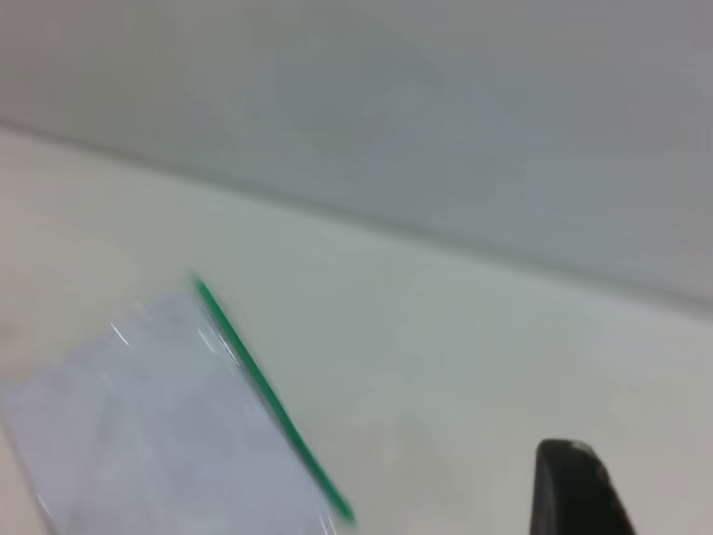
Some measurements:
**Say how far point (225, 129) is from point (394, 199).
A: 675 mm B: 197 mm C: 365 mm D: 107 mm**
B

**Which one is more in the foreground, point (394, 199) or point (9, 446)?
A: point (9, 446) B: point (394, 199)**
A

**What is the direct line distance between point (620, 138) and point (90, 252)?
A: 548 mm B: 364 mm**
A

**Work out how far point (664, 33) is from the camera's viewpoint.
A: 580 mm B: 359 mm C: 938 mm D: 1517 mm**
A

